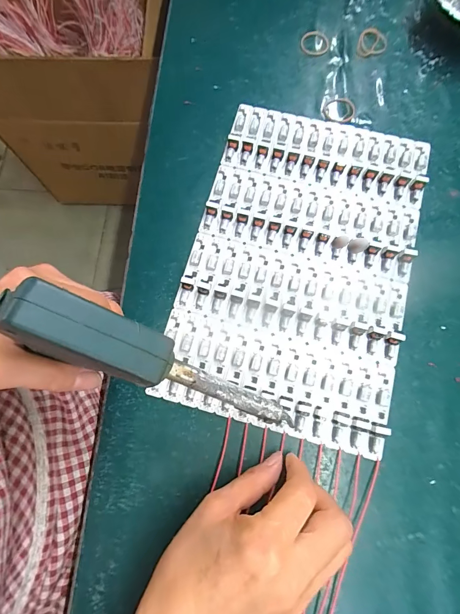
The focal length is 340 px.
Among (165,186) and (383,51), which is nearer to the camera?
(165,186)

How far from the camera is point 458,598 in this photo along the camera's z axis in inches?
9.45

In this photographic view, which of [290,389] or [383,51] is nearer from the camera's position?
[290,389]

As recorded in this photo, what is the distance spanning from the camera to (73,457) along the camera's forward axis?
296mm

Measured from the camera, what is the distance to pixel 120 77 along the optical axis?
2.117ft

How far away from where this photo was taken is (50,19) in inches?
32.96

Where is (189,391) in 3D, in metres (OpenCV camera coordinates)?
(-0.033, 0.069, 0.272)

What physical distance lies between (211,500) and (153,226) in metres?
0.23

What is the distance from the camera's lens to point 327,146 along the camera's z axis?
0.33 m

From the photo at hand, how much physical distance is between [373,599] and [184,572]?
6.04 inches

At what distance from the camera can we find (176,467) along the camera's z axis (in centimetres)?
26.3

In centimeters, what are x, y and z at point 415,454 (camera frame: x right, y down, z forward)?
(14.6, 11.6, 26.5)

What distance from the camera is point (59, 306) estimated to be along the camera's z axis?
0.16 m

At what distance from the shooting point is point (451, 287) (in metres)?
0.30

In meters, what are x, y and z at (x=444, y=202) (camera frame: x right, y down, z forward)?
(0.201, -0.098, 0.315)

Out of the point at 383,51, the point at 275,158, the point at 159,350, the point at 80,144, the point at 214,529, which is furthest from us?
the point at 80,144

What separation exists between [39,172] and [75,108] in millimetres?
327

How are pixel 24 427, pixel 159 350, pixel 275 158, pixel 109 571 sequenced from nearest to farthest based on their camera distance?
pixel 159 350
pixel 109 571
pixel 24 427
pixel 275 158

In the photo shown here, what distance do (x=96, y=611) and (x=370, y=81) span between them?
529 mm

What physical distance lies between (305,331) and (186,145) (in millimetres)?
220

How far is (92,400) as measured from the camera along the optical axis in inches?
12.90

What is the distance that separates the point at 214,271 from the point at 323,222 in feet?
0.36

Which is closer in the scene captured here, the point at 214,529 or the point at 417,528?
the point at 214,529
